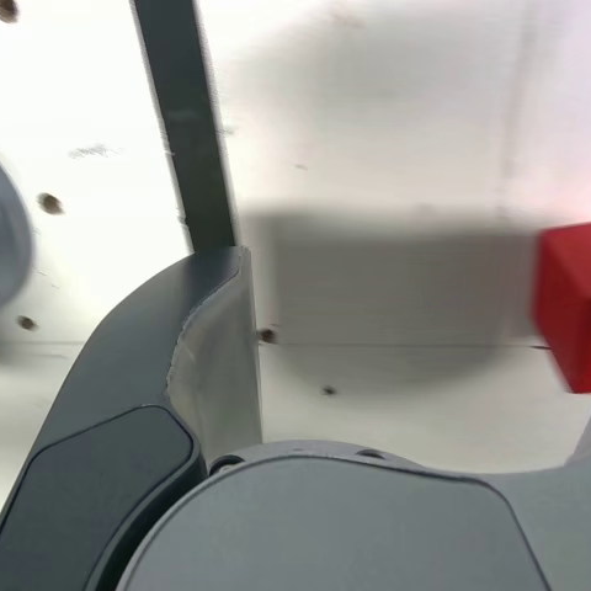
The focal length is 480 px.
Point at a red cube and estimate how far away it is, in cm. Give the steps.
Location: (589, 270)
Opposite edges: (587, 224), (587, 392)
Size in the image = 392 - 224 = 168 px
True size ≈ 5.4 cm
Depth = focal length × true size / size in the image = 480 × 5.4 / 168 = 15.4 cm
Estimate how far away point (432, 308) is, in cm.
18.9
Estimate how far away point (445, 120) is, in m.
0.15
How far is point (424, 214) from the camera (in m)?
0.17
